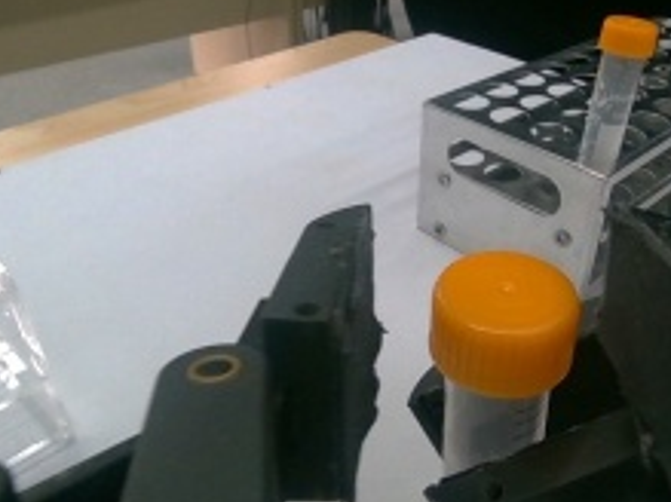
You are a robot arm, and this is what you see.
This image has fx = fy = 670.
What's the depth of pixel (x=62, y=154) in this frame?
Answer:
Depth: 43.9 centimetres.
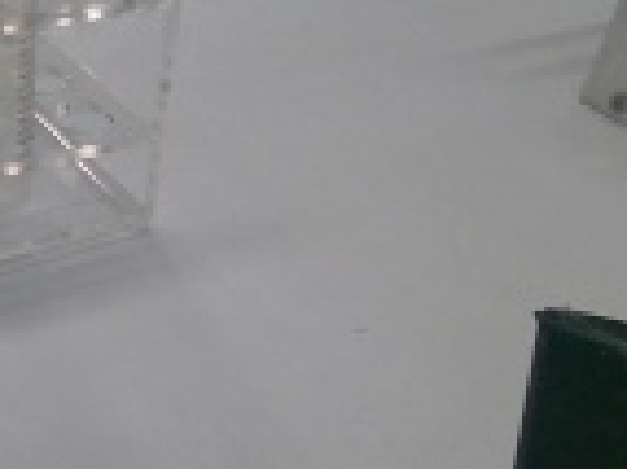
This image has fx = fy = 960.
What's the depth of pixel (x=32, y=313) in this frame?
Answer:
Depth: 23.8 centimetres.
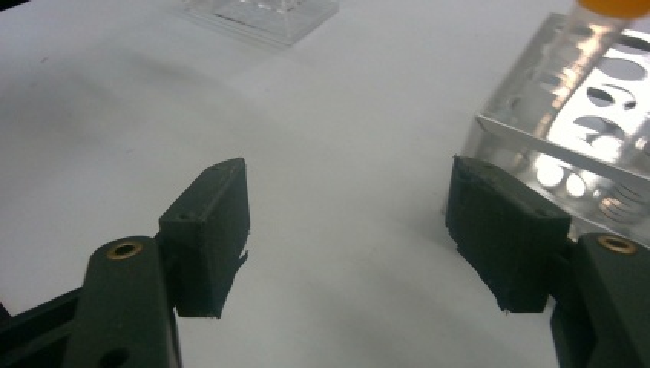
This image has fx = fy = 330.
What's the depth of pixel (x=465, y=266) in this frame?
Answer:
Depth: 17.3 centimetres.
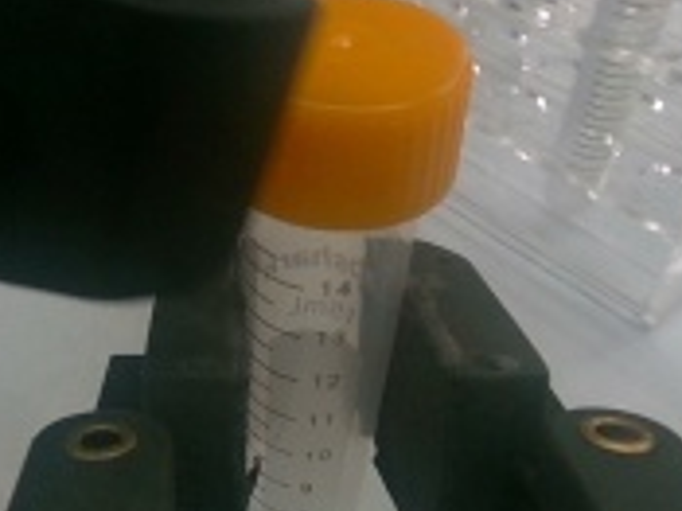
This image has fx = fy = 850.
What's the depth of pixel (x=633, y=228) in this frame?
Answer:
Depth: 23.2 centimetres.
